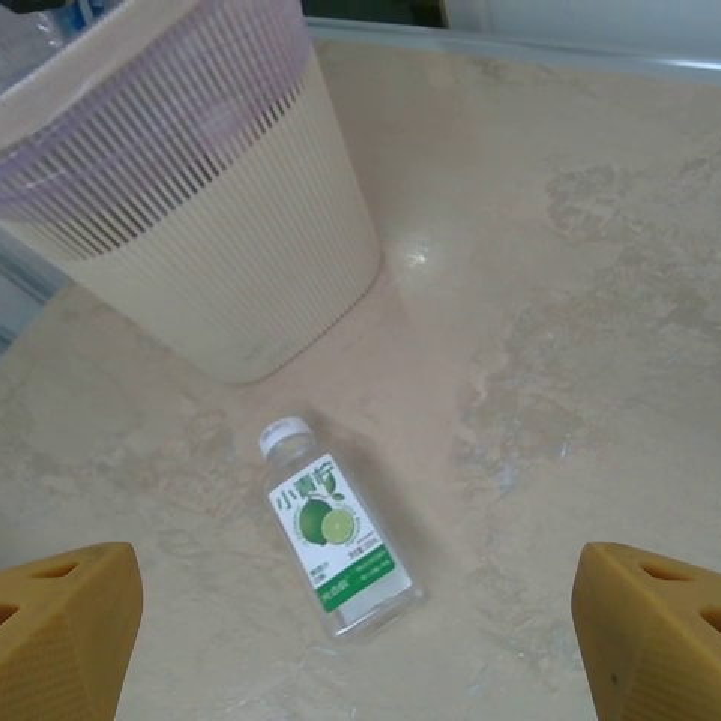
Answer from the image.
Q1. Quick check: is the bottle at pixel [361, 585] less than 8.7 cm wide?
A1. Yes

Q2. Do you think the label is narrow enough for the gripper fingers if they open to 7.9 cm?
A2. Yes

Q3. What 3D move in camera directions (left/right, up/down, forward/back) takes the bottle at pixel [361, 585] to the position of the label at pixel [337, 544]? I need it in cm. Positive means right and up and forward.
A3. (-1.5, 1.9, 1.8)

